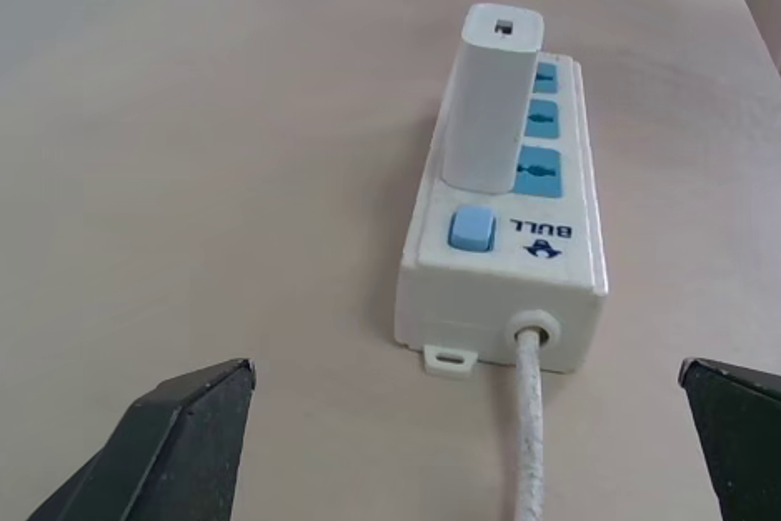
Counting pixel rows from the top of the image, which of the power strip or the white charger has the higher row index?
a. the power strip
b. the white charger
a
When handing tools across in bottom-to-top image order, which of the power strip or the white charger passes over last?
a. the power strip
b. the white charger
b
